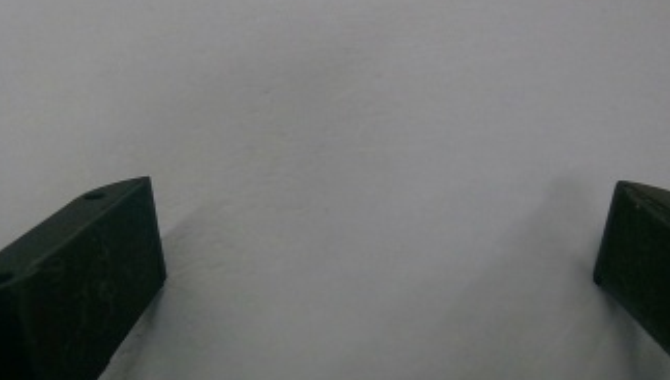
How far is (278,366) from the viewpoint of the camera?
89 millimetres

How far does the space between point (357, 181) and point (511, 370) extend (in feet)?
0.172

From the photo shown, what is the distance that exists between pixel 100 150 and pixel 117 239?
4.7 centimetres

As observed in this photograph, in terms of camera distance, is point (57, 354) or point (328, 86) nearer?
point (57, 354)

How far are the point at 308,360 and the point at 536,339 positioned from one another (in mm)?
47

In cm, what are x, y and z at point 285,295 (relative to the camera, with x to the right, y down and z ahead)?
(-1.0, 2.3, 9.6)

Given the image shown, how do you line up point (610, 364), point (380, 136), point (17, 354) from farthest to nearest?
point (380, 136) > point (610, 364) > point (17, 354)

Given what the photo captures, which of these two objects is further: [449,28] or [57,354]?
[449,28]

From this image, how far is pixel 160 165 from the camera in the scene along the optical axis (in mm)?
110

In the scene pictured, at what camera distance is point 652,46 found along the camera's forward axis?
12.5 cm

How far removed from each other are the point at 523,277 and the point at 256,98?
7.8 centimetres

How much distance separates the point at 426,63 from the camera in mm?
123

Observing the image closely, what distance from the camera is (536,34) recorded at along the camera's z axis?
128 mm

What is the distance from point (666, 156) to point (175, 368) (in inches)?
4.92

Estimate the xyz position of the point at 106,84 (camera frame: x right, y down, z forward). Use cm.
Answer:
(-6.0, -2.8, 12.1)

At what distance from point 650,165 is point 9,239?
0.499ft

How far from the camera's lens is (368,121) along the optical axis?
4.53 inches

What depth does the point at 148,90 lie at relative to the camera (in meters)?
0.120

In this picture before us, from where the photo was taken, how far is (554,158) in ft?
0.361

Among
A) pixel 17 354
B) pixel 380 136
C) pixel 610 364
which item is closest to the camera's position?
pixel 17 354

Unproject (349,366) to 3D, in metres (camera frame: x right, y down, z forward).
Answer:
(0.003, 0.035, 0.089)

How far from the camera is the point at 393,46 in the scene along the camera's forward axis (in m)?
0.126

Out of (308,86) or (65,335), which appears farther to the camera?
(308,86)
